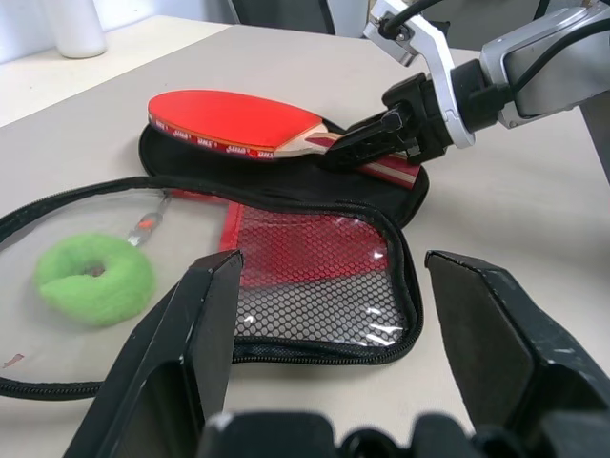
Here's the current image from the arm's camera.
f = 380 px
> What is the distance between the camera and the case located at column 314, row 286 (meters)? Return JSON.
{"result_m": 0.222}
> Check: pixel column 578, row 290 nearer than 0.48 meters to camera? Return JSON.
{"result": true}
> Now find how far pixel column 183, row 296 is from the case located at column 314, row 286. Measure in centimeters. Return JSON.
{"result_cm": 15.5}
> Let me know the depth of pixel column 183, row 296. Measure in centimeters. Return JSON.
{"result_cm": 7.1}
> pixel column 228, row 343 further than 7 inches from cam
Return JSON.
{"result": false}
